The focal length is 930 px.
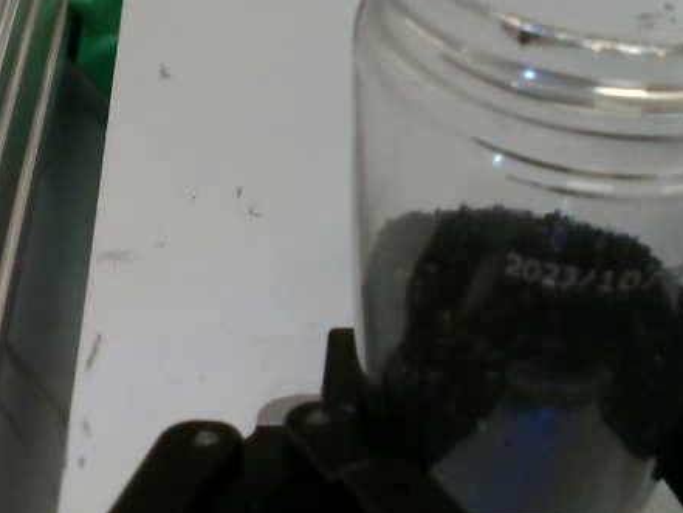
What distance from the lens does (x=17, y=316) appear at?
27.65 inches

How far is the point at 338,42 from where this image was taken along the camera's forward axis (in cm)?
47.0

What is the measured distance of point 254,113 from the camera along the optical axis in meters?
0.474

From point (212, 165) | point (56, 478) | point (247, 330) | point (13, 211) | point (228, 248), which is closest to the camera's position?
point (247, 330)

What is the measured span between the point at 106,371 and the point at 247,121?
0.142 metres

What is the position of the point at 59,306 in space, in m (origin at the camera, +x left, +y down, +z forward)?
(0.230, 0.040, 0.763)

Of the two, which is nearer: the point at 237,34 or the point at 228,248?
the point at 228,248

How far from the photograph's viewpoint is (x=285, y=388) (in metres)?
0.365

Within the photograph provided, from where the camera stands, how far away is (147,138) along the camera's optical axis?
0.510 m

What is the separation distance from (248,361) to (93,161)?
1.852ft

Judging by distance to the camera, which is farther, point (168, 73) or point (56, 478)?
point (56, 478)

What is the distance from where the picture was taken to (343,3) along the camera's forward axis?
0.486 meters

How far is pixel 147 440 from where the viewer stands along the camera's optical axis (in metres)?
0.388

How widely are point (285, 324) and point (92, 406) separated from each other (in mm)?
101

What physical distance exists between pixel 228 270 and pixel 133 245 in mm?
70

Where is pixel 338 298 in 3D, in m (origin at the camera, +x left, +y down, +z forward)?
(0.001, 0.017, 0.376)

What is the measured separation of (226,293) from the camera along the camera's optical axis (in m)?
0.412

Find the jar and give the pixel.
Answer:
(567, 165)
